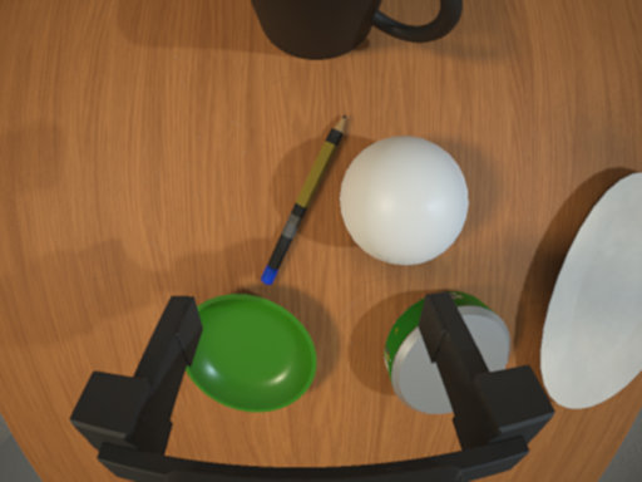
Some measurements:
Where along the depth axis is the bowl at (252,354), counting from the camera, in cm? 21.6
Give me the range from the camera to the can at (414,359). Answer in cm. 18.4
What depth would a depth sensor at the camera report for the pencil at (304,201), in cm? 19.1
how far is the can at (414,359) from the plate at (598,304) in real life
Answer in cm. 19.2
I'm trying to figure out if the ball at (404,200) or the plate at (598,304) is closer to the camera. Which? ball
